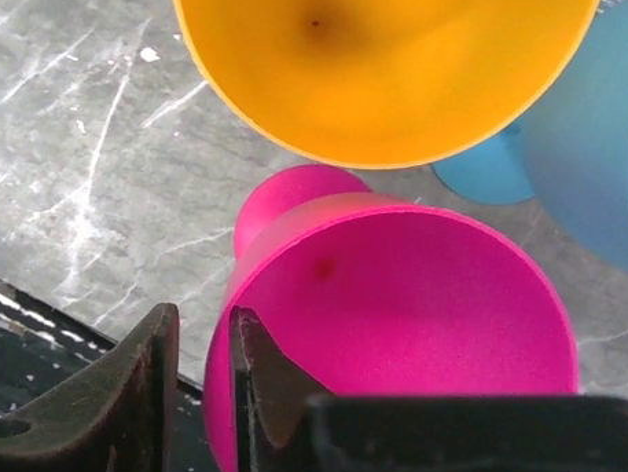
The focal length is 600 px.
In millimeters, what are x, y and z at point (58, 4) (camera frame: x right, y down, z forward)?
(-117, -106, 259)

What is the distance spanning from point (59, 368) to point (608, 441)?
0.30 metres

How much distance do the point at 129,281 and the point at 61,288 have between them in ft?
0.12

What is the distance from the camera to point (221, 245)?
0.948 feet

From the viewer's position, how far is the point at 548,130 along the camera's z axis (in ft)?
0.55

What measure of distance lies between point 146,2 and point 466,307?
0.19 m

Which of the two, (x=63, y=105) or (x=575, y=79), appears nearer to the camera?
(x=575, y=79)

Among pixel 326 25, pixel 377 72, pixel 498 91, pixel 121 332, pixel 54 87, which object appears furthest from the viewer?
pixel 121 332

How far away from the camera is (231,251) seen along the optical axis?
0.29 metres

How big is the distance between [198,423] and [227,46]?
0.731 ft

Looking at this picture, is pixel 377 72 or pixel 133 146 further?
pixel 133 146

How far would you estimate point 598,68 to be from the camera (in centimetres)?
14.5

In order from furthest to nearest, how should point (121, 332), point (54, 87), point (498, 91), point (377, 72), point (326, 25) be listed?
point (121, 332) → point (54, 87) → point (326, 25) → point (377, 72) → point (498, 91)

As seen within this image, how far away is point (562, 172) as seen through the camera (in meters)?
0.16

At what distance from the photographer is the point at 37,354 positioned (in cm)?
29.0

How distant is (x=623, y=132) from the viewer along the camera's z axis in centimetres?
13.0

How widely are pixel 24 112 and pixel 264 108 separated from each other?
18.6 centimetres

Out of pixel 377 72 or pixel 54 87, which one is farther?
pixel 54 87

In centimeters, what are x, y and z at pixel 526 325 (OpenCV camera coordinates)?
(5.3, 2.3, 16.0)

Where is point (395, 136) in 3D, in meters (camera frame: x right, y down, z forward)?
(0.018, -0.023, 0.145)

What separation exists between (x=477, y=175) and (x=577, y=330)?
9.6 centimetres

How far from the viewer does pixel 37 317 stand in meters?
0.29

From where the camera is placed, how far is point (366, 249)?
0.20m
